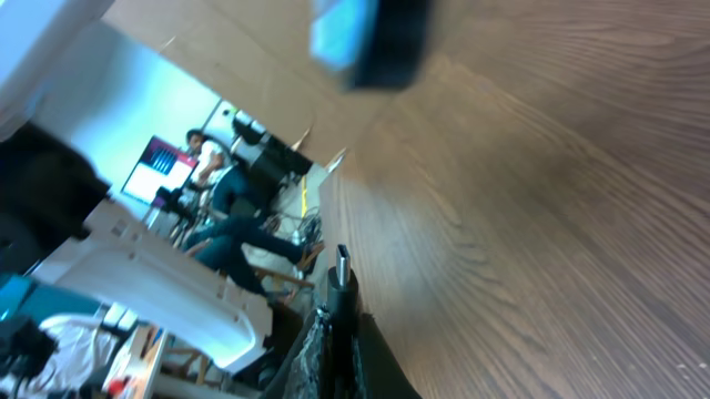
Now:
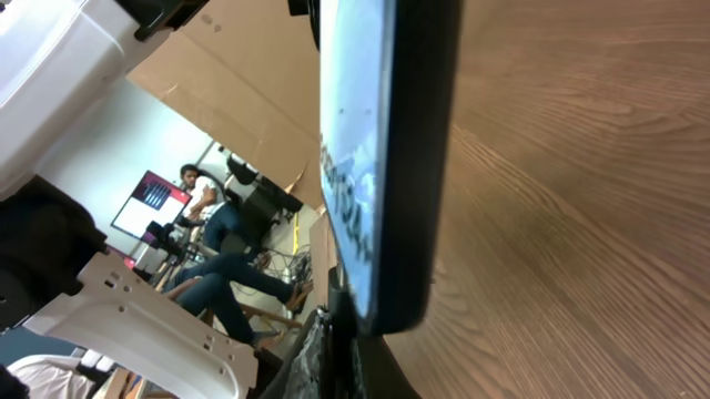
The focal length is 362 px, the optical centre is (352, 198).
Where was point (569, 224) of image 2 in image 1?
[597, 167]
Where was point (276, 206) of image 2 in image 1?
[284, 170]
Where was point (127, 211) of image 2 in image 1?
[135, 176]
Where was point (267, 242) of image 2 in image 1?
[276, 205]
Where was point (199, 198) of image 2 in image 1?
[206, 163]
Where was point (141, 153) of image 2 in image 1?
[146, 118]
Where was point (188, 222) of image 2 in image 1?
[196, 186]
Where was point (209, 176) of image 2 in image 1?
[215, 141]
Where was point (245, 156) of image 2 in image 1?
[250, 111]
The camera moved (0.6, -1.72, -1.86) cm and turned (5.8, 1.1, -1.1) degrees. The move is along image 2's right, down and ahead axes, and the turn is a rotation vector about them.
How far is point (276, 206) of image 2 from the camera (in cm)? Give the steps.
In image 1: (284, 170)
Lens distortion: small
With the camera's turn undone = (284, 170) rotated by (-5.8, -1.1, 1.1) degrees = (277, 205)
Shift in x = 277 − 276 = 1 px, too small to triangulate
Depth ≈ 366.2 cm
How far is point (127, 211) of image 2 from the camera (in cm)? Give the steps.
In image 1: (135, 176)
Lens distortion: small
With the camera's turn undone = (135, 176) rotated by (-5.8, -1.1, 1.1) degrees = (126, 208)
Shift in y = 208 − 211 = -3 px, too small to triangulate
Depth ≈ 267.8 cm
